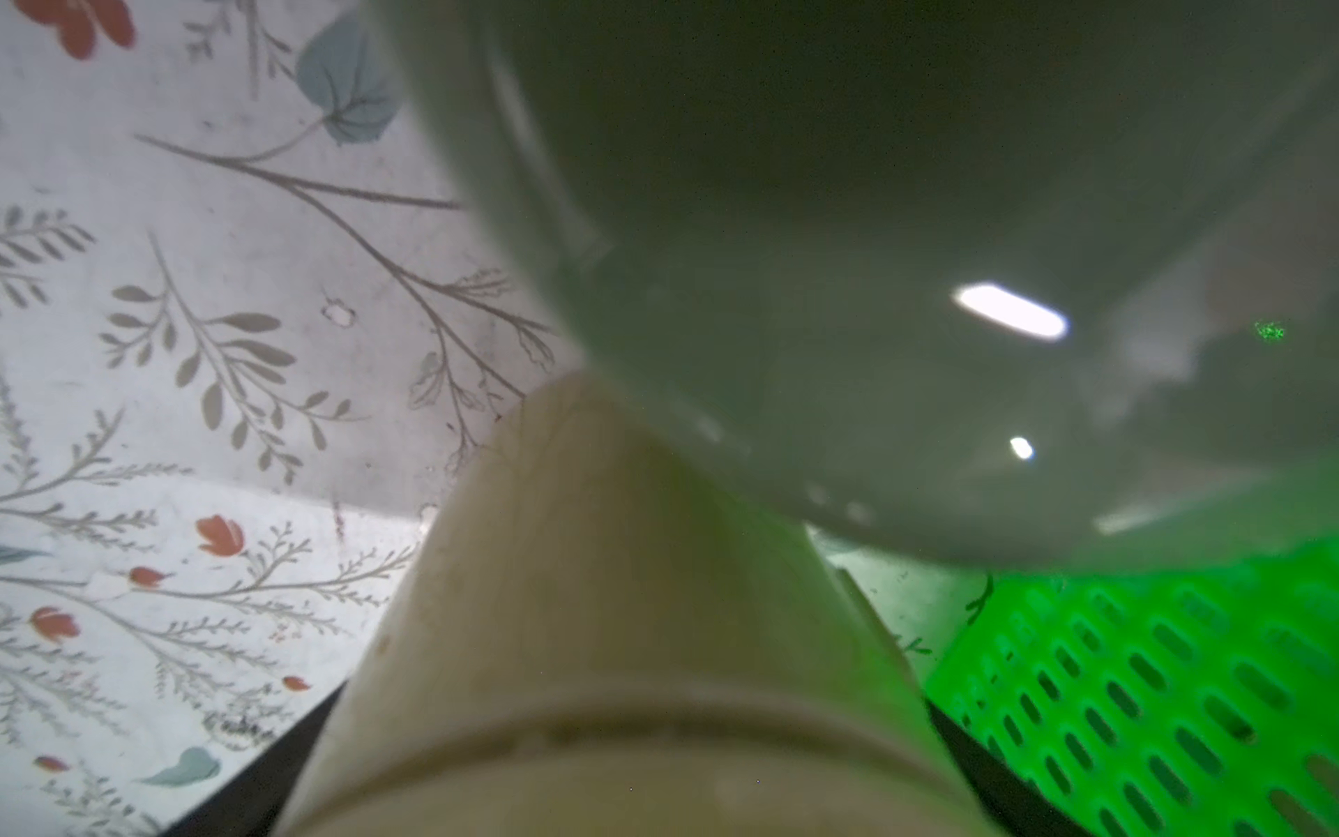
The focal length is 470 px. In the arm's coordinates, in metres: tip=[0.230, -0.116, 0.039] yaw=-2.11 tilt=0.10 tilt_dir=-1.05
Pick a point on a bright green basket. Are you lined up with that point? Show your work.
Bright green basket: pixel (1151, 692)
Going straight down, the gripper lands at: (635, 565)
Offset right in the picture ~ 0.094 m
Offset up in the picture ~ 0.004 m
Picture right, in the arm's axes = (cos(yaw), sin(yaw)) = (cos(-2.11), sin(-2.11)) = (-0.513, -0.858)
Picture up, in the arm's axes = (-sin(yaw), cos(yaw)) = (0.858, -0.513)
Move = offset right * picture right + offset up * picture up = 0.094 * (-0.513, -0.858) + 0.004 * (0.858, -0.513) = (-0.045, -0.083) m
Target = tip + move = (0.230, -0.116) + (-0.045, -0.083) = (0.185, -0.199) m
Length of the move = sqrt((-0.045)**2 + (-0.083)**2) = 0.094 m
Lined up (within 0.02 m)? 0.094 >= 0.02, so no
